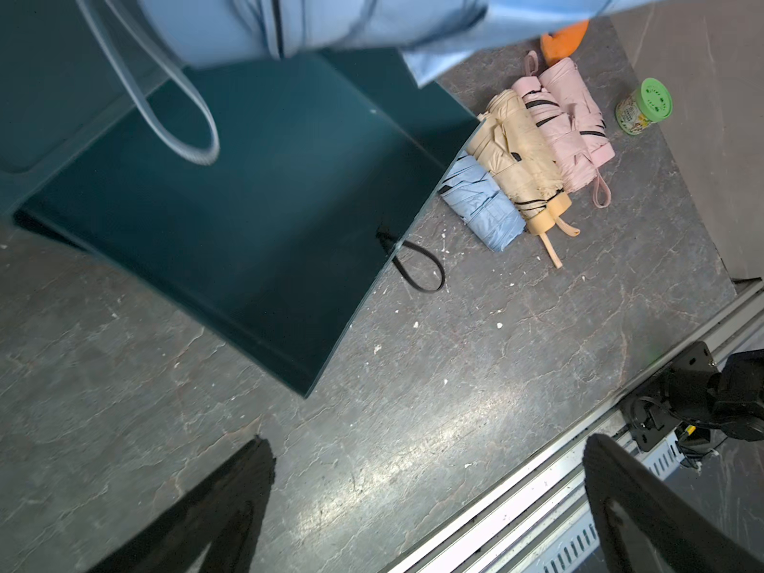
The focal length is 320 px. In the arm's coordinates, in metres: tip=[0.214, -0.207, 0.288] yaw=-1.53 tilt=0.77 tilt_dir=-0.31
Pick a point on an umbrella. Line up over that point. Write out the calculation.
Umbrella: pixel (469, 189)
Where the gripper would land: (348, 389)
Error right in the image: about 0.129 m
Error up in the image: about 0.220 m
Image right, in the arm's axes = (cos(yaw), sin(yaw)) = (cos(-1.53), sin(-1.53)) = (0.041, -0.999)
Image up, in the arm's axes = (-sin(yaw), cos(yaw)) = (0.999, 0.041)
Move = error right * image right + error up * image up = 0.129 * (0.041, -0.999) + 0.220 * (0.999, 0.041) = (0.225, -0.120) m
Goal = tip + move = (0.214, -0.207) + (0.225, -0.120) = (0.439, -0.327) m
Distance to move = sqrt(0.225^2 + (-0.120)^2) = 0.255 m
Lined up before moving (within 0.02 m)? 0.255 >= 0.02, so no
